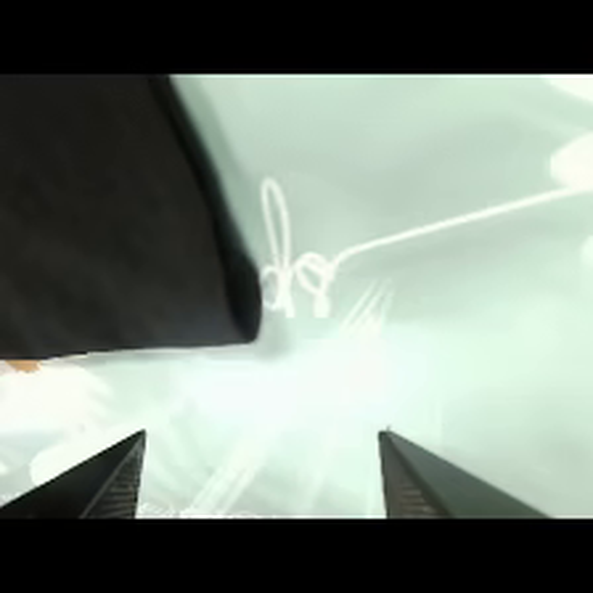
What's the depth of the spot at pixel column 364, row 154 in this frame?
16.7 centimeters

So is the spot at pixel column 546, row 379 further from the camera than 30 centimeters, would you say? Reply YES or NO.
NO

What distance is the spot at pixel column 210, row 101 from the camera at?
17.9 centimeters

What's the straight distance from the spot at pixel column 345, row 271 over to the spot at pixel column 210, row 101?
6.5 centimeters

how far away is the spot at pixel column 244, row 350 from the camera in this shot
23.9 centimeters

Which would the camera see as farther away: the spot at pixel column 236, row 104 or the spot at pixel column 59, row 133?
the spot at pixel column 59, row 133

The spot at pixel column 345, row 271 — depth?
19.2 centimeters

